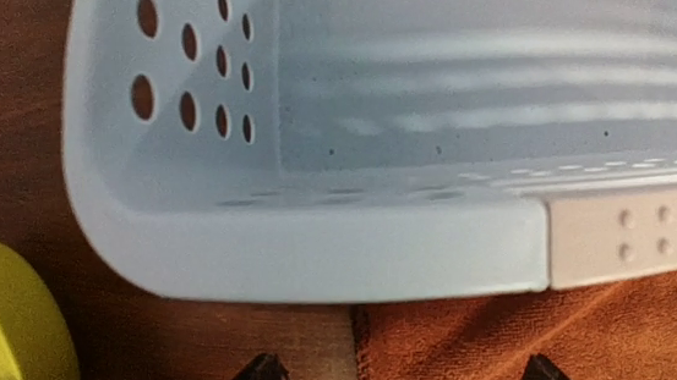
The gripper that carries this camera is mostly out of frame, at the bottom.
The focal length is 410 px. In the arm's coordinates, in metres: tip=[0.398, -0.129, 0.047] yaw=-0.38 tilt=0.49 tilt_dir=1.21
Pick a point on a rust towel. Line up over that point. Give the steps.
Rust towel: at (672, 352)
Where the gripper would land: (401, 330)
Error right in the image: about 0.111 m
Error up in the image: about -0.020 m
Image right, in the arm's axes = (cos(yaw), sin(yaw)) = (cos(-0.38), sin(-0.38)) = (0.929, -0.371)
Image up, in the arm's axes = (-sin(yaw), cos(yaw)) = (0.371, 0.929)
Move = error right * image right + error up * image up = 0.111 * (0.929, -0.371) + (-0.020) * (0.371, 0.929) = (0.096, -0.060) m
New position = tip + move = (0.398, -0.129) + (0.096, -0.060) = (0.494, -0.189) m
Distance to move = sqrt(0.096^2 + (-0.060)^2) = 0.113 m
Lined up already (within 0.02 m)? 0.113 >= 0.02, so no
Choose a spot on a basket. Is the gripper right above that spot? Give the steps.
Basket: at (359, 80)
Where the gripper would land: (401, 330)
Error right in the image: about -0.014 m
Error up in the image: about 0.083 m
Image right, in the arm's axes = (cos(yaw), sin(yaw)) = (cos(-0.38), sin(-0.38)) = (0.929, -0.371)
Image up, in the arm's axes = (-sin(yaw), cos(yaw)) = (0.371, 0.929)
Move = error right * image right + error up * image up = -0.014 * (0.929, -0.371) + 0.083 * (0.371, 0.929) = (0.018, 0.082) m
New position = tip + move = (0.398, -0.129) + (0.018, 0.082) = (0.416, -0.047) m
Distance to move = sqrt(0.018^2 + 0.082^2) = 0.084 m
Lined up (within 0.02 m)? 0.084 >= 0.02, so no
